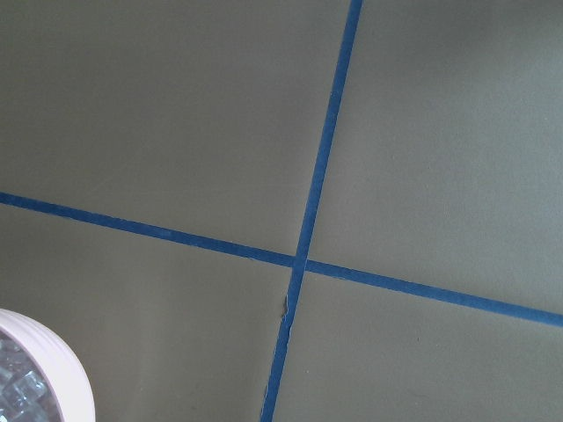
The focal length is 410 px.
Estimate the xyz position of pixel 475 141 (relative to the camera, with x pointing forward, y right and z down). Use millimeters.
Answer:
(347, 165, -59)

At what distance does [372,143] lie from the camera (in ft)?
1.158

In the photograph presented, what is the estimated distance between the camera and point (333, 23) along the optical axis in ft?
1.188

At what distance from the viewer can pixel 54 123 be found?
1.223ft

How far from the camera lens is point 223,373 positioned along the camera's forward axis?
34.8 centimetres

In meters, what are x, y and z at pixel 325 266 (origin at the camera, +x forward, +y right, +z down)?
(0.349, 0.037, 0.049)

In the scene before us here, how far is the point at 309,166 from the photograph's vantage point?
355 millimetres

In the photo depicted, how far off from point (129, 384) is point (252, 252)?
156 millimetres

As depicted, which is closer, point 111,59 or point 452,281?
point 452,281

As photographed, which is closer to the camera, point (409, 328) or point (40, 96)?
point (409, 328)

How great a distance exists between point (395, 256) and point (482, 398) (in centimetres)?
13.5

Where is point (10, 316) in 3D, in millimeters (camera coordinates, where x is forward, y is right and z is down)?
(289, -195, 77)

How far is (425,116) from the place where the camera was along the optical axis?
351 mm

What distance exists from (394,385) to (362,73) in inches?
10.55

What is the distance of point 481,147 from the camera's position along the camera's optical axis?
0.347 meters

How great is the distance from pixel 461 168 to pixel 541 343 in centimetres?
15.8

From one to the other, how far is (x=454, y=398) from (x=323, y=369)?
0.110 metres

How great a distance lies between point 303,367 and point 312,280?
7.3 cm

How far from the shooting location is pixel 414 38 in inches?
14.03

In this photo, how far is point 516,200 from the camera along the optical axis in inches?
13.47

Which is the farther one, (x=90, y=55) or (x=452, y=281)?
(x=90, y=55)
